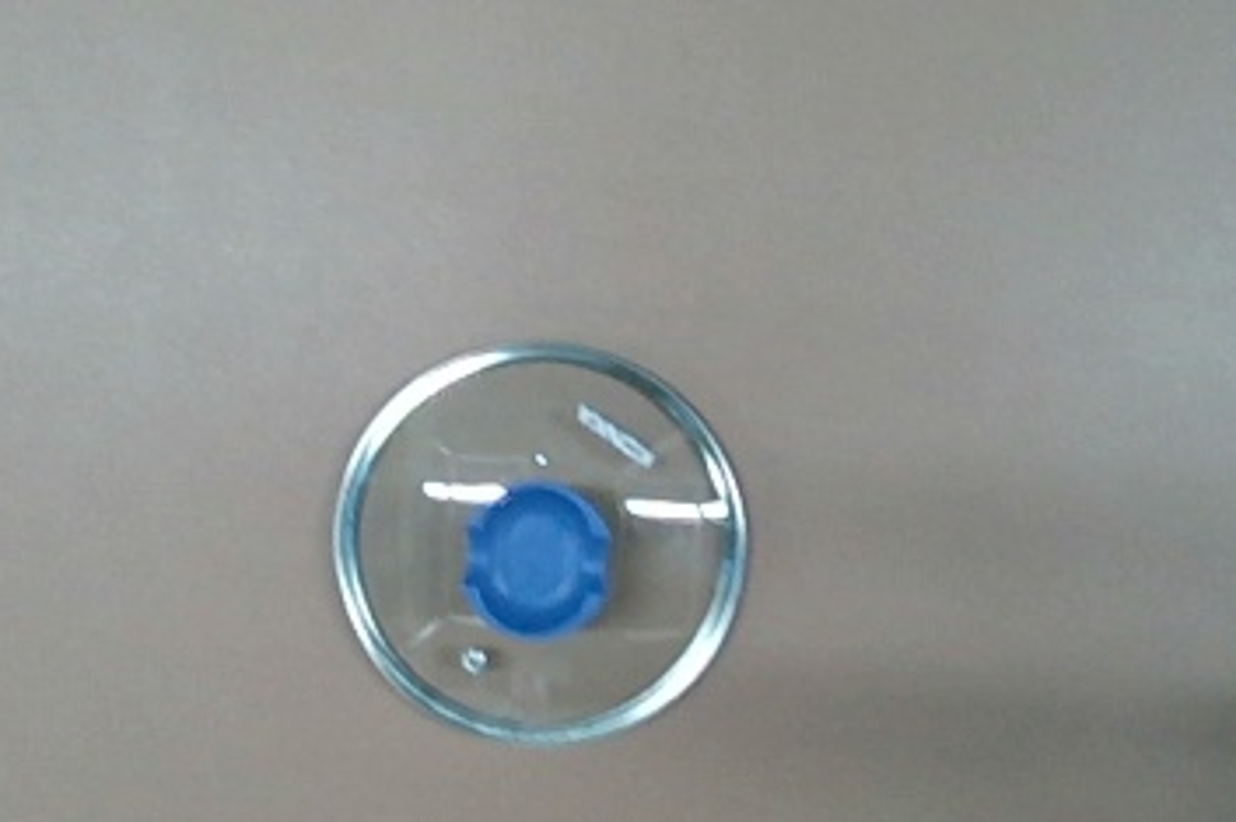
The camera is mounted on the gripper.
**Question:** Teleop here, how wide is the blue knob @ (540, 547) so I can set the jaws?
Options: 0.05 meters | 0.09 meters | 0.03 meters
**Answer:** 0.05 meters

